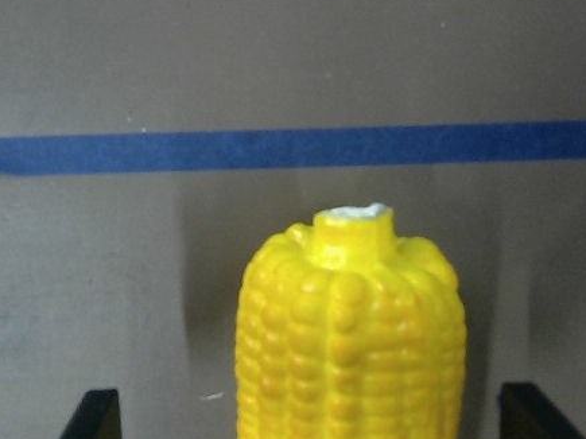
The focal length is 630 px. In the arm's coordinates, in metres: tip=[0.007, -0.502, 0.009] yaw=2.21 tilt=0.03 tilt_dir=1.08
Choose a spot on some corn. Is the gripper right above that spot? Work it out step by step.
Corn: pixel (352, 331)
Going straight down, the gripper lands at: (306, 400)
Error right in the picture ≈ 0.007 m
Error up in the picture ≈ 0.032 m
Picture right, in the arm's axes = (cos(yaw), sin(yaw)) = (cos(2.21), sin(2.21)) = (-0.597, 0.803)
Picture up, in the arm's axes = (-sin(yaw), cos(yaw)) = (-0.803, -0.597)
Move = error right × picture right + error up × picture up = 0.007 × (-0.597, 0.803) + 0.032 × (-0.803, -0.597) = (-0.030, -0.013) m
Target = tip + move = (0.007, -0.502) + (-0.030, -0.013) = (-0.023, -0.515) m
Length of the move = √((-0.030)² + (-0.013)²) = 0.033 m
Lined up (within 0.02 m)? 0.033 ≥ 0.02, so no
